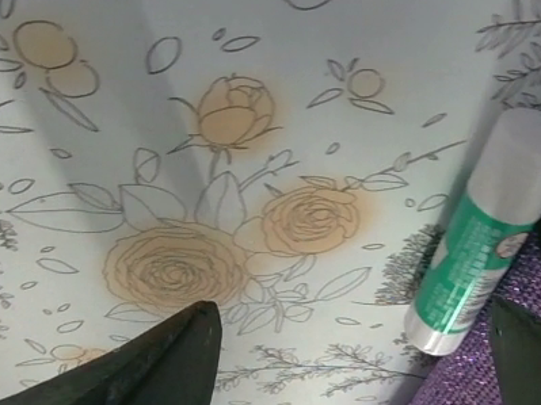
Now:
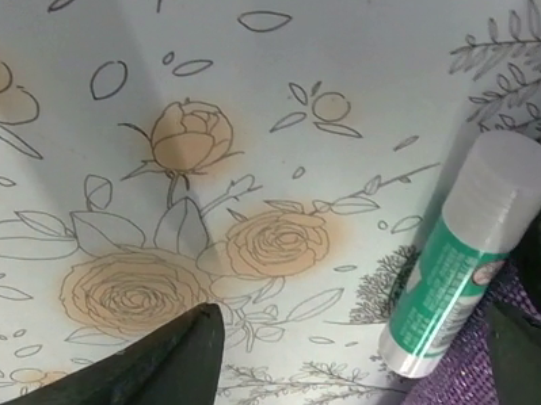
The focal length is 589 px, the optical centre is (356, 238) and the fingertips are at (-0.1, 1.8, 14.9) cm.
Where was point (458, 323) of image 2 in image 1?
[482, 297]
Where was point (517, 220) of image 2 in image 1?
[539, 192]
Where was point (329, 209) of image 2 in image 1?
[360, 185]
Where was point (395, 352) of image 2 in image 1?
[420, 330]
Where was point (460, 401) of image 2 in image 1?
[478, 386]
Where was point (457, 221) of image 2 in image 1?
[482, 195]
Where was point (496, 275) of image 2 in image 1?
[520, 248]
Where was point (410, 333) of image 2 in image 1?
[435, 309]
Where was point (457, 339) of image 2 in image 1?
[480, 316]
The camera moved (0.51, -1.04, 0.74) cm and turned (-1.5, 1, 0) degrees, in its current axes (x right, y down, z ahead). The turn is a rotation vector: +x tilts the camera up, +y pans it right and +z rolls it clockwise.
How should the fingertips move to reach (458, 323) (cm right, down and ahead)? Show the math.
Match in image 1: (482, 297)
Lens distortion: small
Without the rotation = (482, 297) rotated by (1.5, -1, 0) degrees = (471, 281)
Disparity in y = 281 - 323 = -42 px
Pixels from centre = 281 - 238 = 43 px
Depth = (focal length · move down - pixels from centre · move ahead) / disparity = (589 · (-1.04) - 43 · 0.74) / (-42) = (-612.56 - 31.82) / (-42) = -644.38 / (-42) = 15.3 cm
Right of the camera = (x - centre x) · depth / focal length = (458 - 356) · 15.3 / 589 = 2.6 cm
Down from the camera = (y - centre y) · depth / focal length = (323 - 238) · 15.3 / 589 = 2.2 cm
Offset = (right, down, depth) - fingertips = (2.6, 2.2, 15.3) - (-0.1, 1.8, 14.9) = (2.7, 0.4, 0.4) cm
Between the fingers? maybe
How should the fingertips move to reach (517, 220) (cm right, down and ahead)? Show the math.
Match in image 1: (539, 192)
Lens distortion: small
Without the rotation = (539, 192) rotated by (1.5, -1, 0) degrees = (528, 177)
Disparity in y = 177 - 220 = -43 px
Pixels from centre = 177 - 238 = -61 px
Depth = (focal length · move down - pixels from centre · move ahead) / disparity = (589 · (-1.04) - (-61) · 0.74) / (-43) = (-612.56 - (-45.14)) / (-43) = -567.42 / (-43) = 13.2 cm
Right of the camera = (x - centre x) · depth / focal length = (517 - 356) · 13.2 / 589 = 3.6 cm
Down from the camera = (y - centre y) · depth / focal length = (220 - 238) · 13.2 / 589 = -0.4 cm
Offset = (right, down, depth) - fingertips = (3.6, -0.4, 13.2) - (-0.1, 1.8, 14.9) = (3.7, -2.2, -1.7) cm
Between the fingers? no
